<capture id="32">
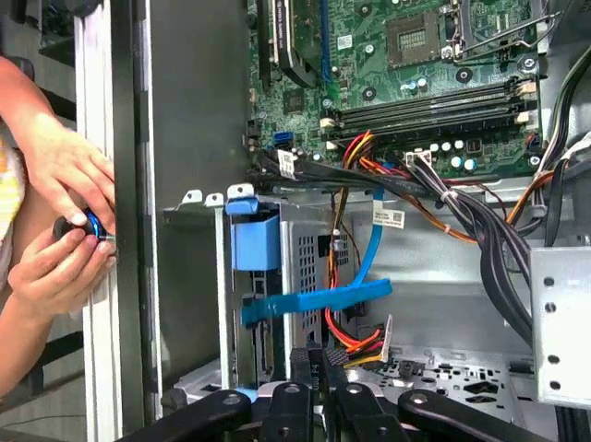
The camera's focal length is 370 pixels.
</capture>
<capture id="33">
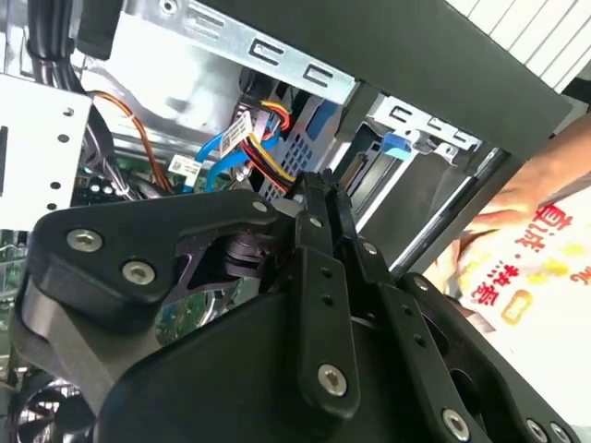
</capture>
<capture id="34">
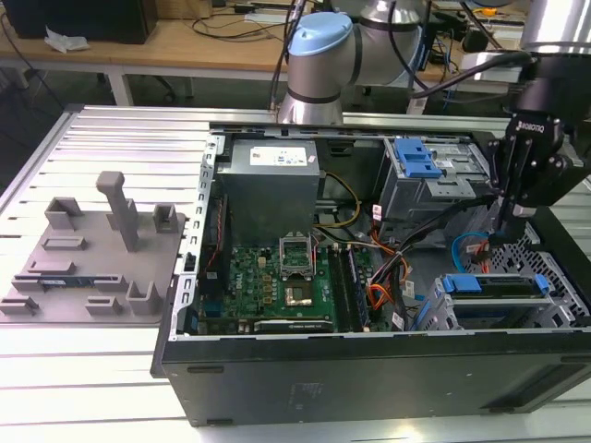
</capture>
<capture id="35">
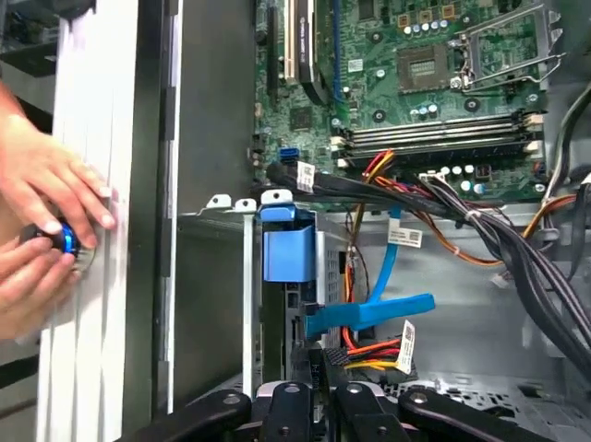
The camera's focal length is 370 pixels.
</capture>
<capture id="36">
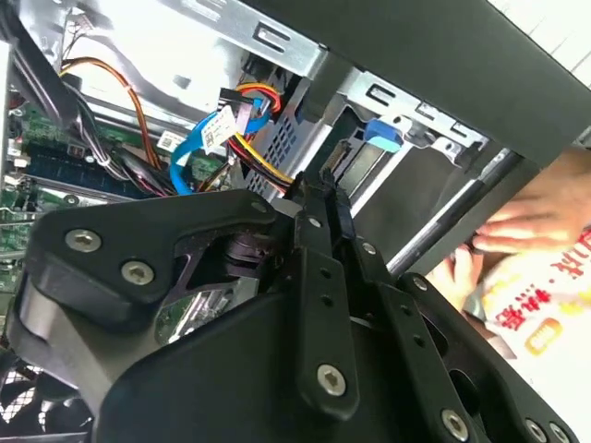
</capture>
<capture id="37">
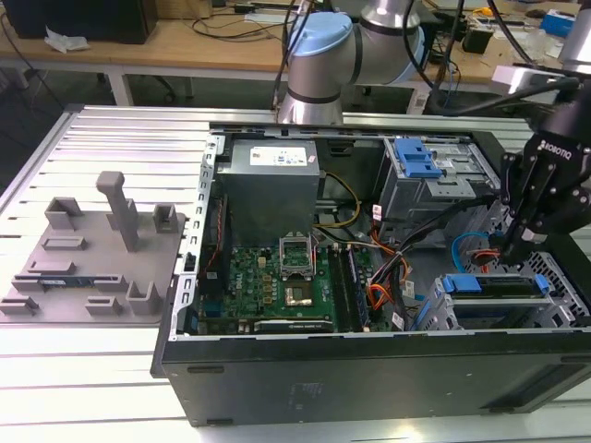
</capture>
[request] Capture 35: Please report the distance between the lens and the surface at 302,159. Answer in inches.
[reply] 13.3 inches.
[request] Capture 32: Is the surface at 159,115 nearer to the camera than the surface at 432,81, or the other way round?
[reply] The surface at 159,115.
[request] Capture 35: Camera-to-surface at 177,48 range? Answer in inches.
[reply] 8.3 inches.
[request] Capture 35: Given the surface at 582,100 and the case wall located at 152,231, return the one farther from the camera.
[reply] The surface at 582,100.
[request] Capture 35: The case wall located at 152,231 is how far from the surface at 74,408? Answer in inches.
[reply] 14.0 inches.
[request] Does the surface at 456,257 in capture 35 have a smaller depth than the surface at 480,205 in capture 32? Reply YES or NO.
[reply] NO.
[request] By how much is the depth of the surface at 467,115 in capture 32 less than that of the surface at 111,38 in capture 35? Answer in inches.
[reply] 7.5 inches.
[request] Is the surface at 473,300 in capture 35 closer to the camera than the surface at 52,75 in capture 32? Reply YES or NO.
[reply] YES.
